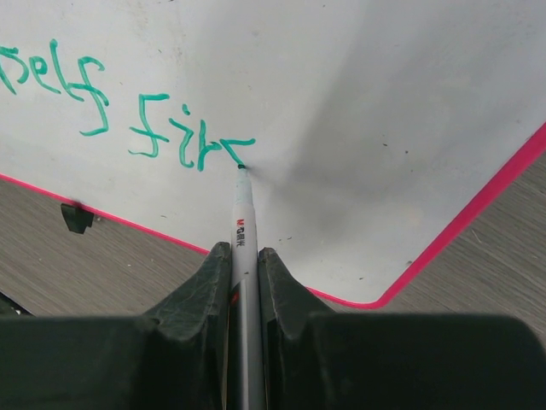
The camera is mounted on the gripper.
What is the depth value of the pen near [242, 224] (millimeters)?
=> 142 millimeters.
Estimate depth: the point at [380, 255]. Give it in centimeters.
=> 21.0 centimeters.
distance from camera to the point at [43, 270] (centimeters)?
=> 34.0 centimeters.
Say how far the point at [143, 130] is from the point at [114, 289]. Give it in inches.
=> 8.0 inches.
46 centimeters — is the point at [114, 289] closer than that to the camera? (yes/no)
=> Yes.
